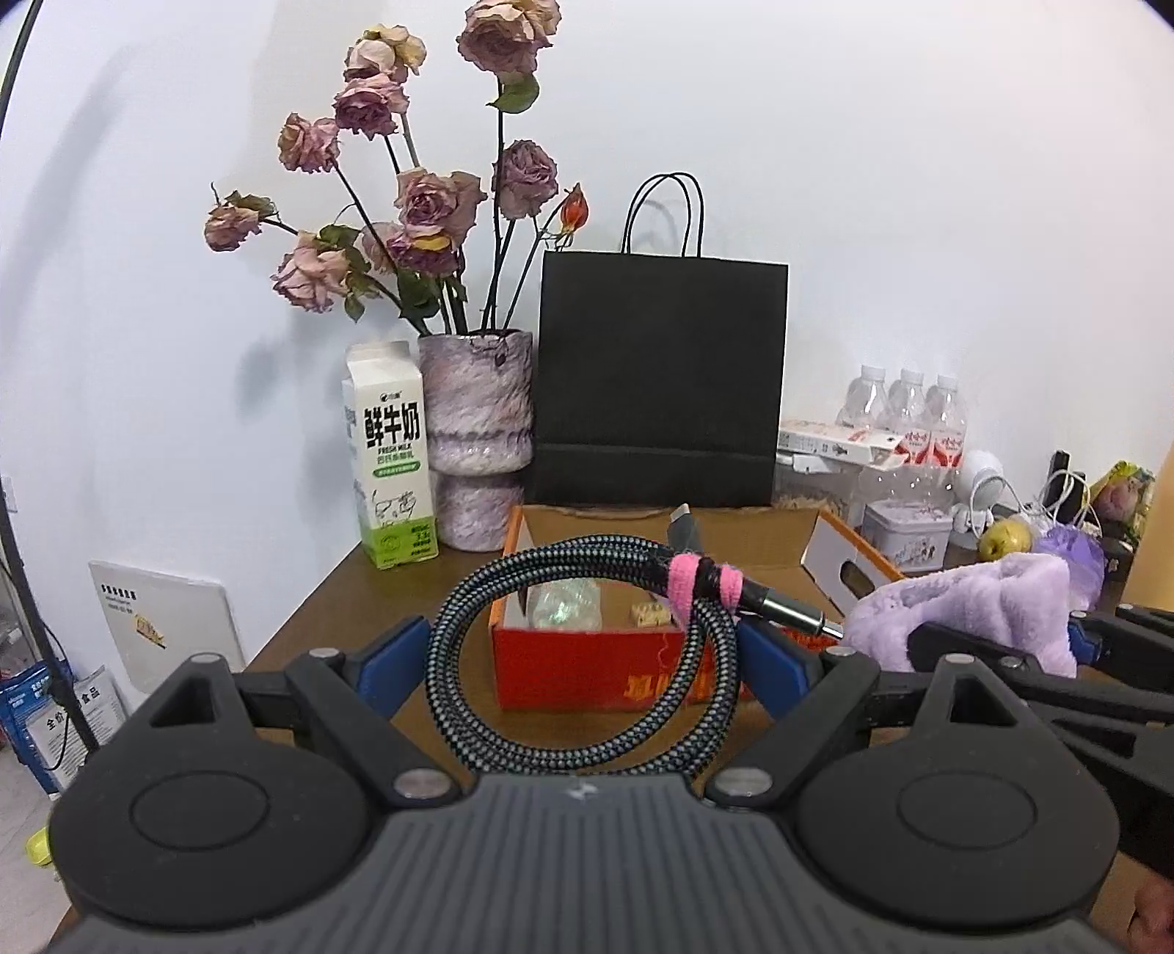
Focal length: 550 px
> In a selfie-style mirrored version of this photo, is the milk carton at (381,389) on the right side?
yes
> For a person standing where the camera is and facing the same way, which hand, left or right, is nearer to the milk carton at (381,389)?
left
